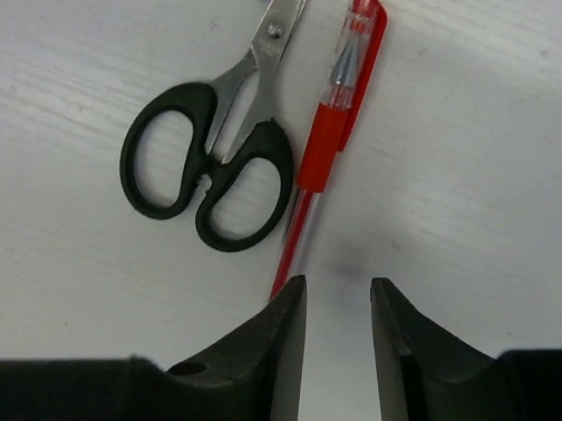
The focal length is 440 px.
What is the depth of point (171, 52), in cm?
14.2
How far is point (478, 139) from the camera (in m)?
0.152
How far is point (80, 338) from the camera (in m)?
0.183
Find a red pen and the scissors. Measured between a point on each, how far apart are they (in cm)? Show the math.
Red pen: at (366, 18), depth ~ 13.4 cm
Scissors: at (205, 103), depth ~ 14.4 cm
Offset in the image plane ~ 5.7 cm
Depth offset = 14.4 - 13.4 = 1.0 cm
Distance = sqrt(offset in the image plane**2 + depth offset**2) = sqrt(5.7**2 + 1.0**2) = 5.8 cm
